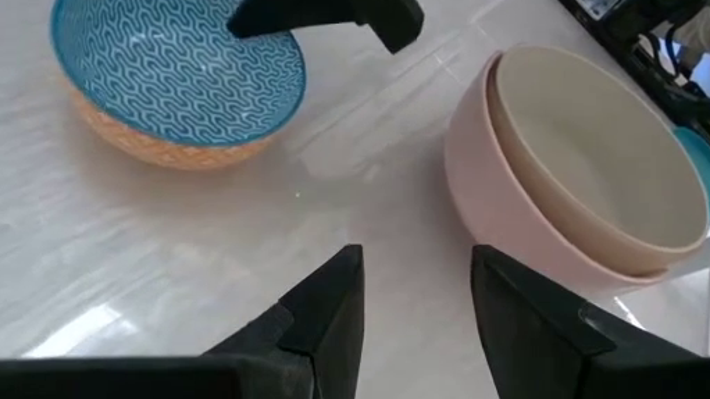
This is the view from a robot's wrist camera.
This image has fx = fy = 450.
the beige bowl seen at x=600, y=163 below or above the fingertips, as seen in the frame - above
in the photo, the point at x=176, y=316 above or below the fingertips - below
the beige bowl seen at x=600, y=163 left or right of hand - right
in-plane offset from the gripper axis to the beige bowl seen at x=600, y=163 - 169 mm right; 47 mm down
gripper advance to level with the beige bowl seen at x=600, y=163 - 249 mm
